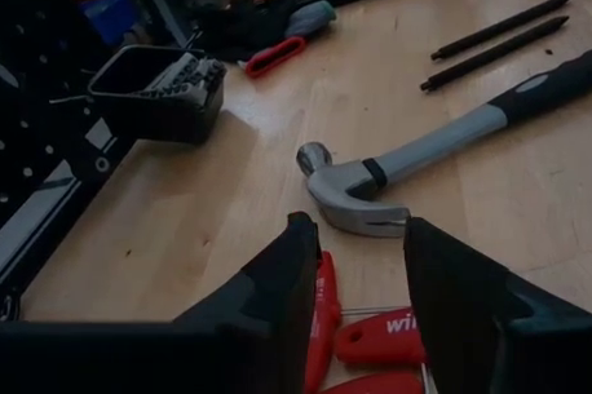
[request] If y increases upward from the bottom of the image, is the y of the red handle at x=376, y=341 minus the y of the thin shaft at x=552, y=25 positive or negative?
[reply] negative
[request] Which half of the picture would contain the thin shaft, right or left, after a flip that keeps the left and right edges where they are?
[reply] right
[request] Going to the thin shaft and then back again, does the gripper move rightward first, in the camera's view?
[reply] yes
